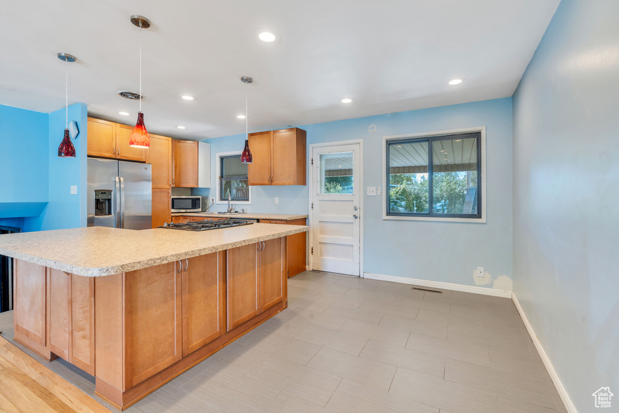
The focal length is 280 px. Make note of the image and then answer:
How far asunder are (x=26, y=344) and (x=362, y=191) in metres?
3.85

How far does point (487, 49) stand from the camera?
2.30 m

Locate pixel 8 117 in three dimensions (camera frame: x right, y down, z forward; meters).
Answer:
(-3.93, -1.17, 3.69)

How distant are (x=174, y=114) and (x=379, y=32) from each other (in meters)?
3.24

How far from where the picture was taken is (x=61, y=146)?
2.47 m

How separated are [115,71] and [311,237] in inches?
129

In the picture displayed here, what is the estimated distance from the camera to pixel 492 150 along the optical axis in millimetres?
3436

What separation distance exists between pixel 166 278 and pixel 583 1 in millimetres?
2774

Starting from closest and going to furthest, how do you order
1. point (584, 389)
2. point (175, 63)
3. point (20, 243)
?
point (584, 389), point (20, 243), point (175, 63)

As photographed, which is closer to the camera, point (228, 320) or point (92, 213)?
point (228, 320)

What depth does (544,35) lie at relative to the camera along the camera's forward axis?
6.79 ft

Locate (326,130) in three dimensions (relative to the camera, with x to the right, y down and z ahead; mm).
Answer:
(277, -1214, 4539)

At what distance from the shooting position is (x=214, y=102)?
3605 millimetres

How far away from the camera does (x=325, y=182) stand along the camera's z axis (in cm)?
461

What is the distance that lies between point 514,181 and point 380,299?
2.02 m

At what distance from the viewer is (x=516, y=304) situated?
3100 millimetres

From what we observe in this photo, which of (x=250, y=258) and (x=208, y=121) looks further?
(x=208, y=121)

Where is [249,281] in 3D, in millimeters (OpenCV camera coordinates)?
(-532, 663, 2500)

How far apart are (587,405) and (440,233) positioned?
2.48m

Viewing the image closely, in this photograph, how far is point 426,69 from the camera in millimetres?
2646

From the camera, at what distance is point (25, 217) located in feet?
14.3

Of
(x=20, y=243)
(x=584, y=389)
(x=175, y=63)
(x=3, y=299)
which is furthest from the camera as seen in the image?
(x=3, y=299)

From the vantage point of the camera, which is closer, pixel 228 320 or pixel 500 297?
pixel 228 320
